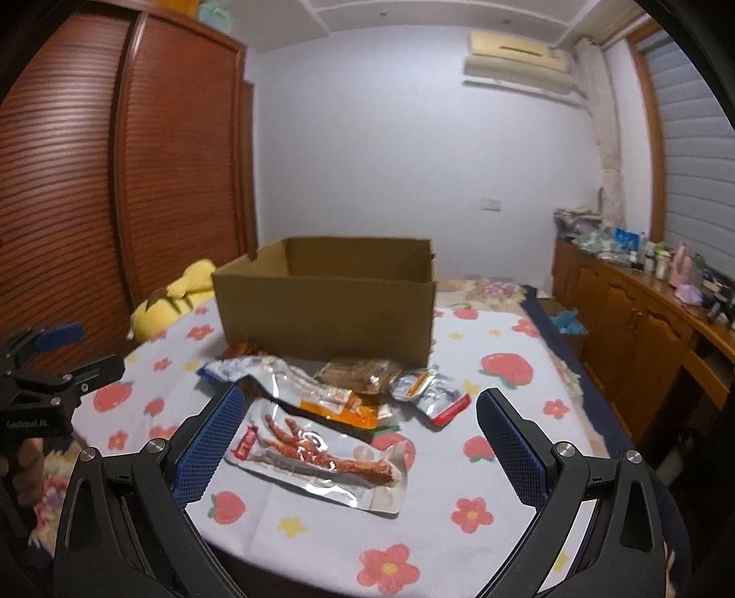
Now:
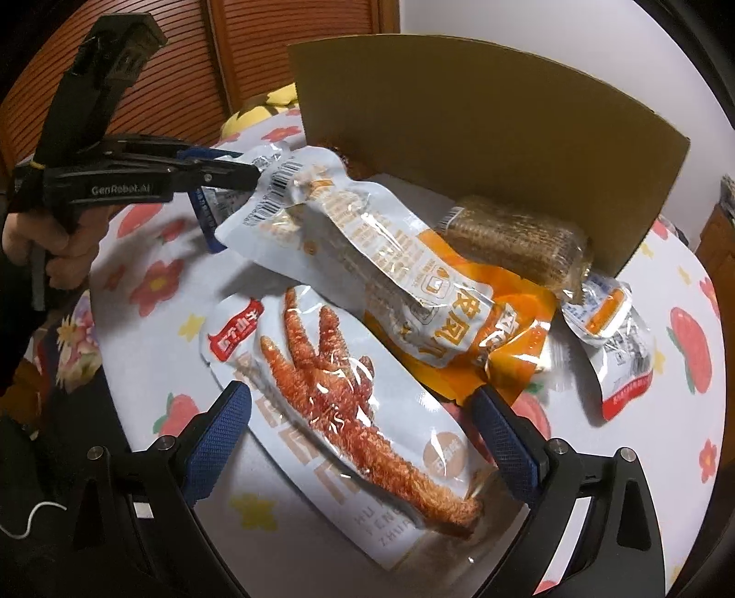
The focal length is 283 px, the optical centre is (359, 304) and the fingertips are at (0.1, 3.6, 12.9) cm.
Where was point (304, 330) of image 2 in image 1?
[282, 430]
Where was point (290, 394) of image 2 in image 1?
[290, 454]
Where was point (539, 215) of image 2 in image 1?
[368, 359]
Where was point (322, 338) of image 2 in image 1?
[292, 430]
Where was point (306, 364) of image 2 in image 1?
[290, 441]
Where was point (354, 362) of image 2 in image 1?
[310, 434]
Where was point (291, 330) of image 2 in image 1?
[277, 431]
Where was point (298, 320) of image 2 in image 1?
[277, 426]
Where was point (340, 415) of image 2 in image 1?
[314, 454]
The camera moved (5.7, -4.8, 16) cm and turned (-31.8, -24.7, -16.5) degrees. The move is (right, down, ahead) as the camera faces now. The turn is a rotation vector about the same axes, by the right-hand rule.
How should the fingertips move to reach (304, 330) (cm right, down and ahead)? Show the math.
Match in image 1: (282, 430)
Lens distortion: too large to triangulate
Depth ~ 12.3 cm
Right of the camera = (x - centre x) * depth / focal length = (304 - 359) * 12.3 / 283 = -2.4 cm
Down from the camera = (y - centre y) * depth / focal length = (330 - 304) * 12.3 / 283 = 1.1 cm
From the fingertips = (right, down, depth) - fingertips = (-2.4, 1.1, 12.3) - (0.1, 3.6, 12.9) = (-2.5, -2.5, -0.6) cm
Would closing now pinch that exact spot? no
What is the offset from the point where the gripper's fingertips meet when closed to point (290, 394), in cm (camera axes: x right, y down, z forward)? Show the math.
Match in image 1: (290, 454)
Lens distortion: too large to triangulate
Depth ~ 11.0 cm
Right of the camera ~ -2.8 cm
Down from the camera ~ 3.7 cm
From the fingertips = (right, down, depth) - fingertips = (-2.8, 3.7, 11.0) - (0.1, 3.6, 12.9) = (-2.9, 0.1, -1.9) cm
Would closing now pinch that exact spot? maybe
